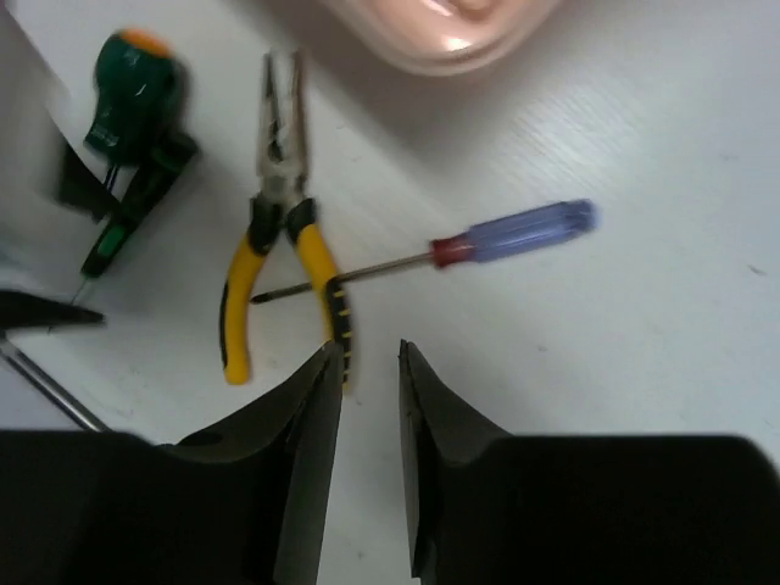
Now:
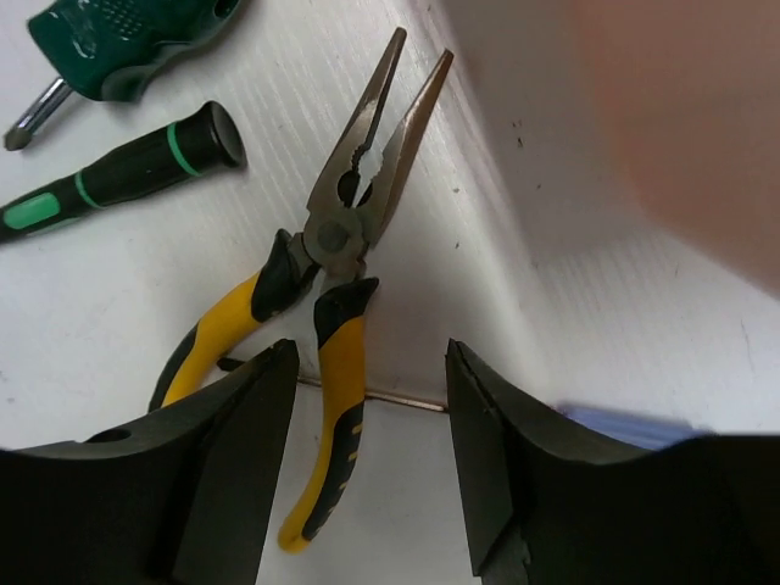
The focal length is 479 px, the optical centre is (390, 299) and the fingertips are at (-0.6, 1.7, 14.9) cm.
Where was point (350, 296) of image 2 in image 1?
[303, 213]
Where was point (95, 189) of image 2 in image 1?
[133, 208]
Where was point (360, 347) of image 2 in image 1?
[321, 242]
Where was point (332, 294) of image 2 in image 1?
[291, 216]
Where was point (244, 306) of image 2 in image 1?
[249, 252]
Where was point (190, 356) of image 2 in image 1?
[229, 298]
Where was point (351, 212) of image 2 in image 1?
[281, 165]
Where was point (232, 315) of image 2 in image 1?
[244, 262]
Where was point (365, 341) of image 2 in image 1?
[323, 238]
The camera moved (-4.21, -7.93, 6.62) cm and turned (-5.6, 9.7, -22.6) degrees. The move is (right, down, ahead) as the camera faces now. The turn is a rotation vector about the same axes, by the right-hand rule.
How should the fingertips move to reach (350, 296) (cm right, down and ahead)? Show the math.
In image 1: (303, 213)
Lens distortion: small
With the camera's turn undone = (303, 213) rotated by (5.6, -9.7, 22.6) degrees = (267, 115)
Shift in y = 115 - 296 = -181 px
Pixels from centre = 115 - 299 = -184 px
Depth = (focal length · move down - pixels from centre · move ahead) / shift = (479 · (-7.93) - (-184) · 6.62) / (-181) = (-3798.47 - (-1218.08)) / (-181) = -2580.39 / (-181) = 14.3 cm
Right of the camera = (x - centre x) · depth / focal length = (350 - 390) · 14.3 / 479 = -1.2 cm
Down from the camera = (y - centre y) · depth / focal length = (296 - 299) · 14.3 / 479 = -0.1 cm
Offset = (right, down, depth) - fingertips = (-1.2, -0.1, 14.3) - (-0.6, 1.7, 14.9) = (-0.6, -1.8, -0.6) cm
Would closing now pinch that exact spot? maybe
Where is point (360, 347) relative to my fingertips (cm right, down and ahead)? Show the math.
In image 1: (321, 242)
Lens distortion: small
With the camera's turn undone = (321, 242) rotated by (5.6, -9.7, 22.6) degrees = (274, 152)
Shift in y = 152 - 347 = -195 px
Pixels from centre = 152 - 299 = -147 px
Depth = (focal length · move down - pixels from centre · move ahead) / shift = (479 · (-7.93) - (-147) · 6.62) / (-195) = (-3798.47 - (-973.14)) / (-195) = -2825.33 / (-195) = 14.5 cm
Right of the camera = (x - centre x) · depth / focal length = (360 - 390) · 14.5 / 479 = -0.9 cm
Down from the camera = (y - centre y) · depth / focal length = (347 - 299) · 14.5 / 479 = 1.5 cm
Offset = (right, down, depth) - fingertips = (-0.9, 1.5, 14.5) - (-0.6, 1.7, 14.9) = (-0.3, -0.2, -0.4) cm
Would closing now pinch that exact spot? yes
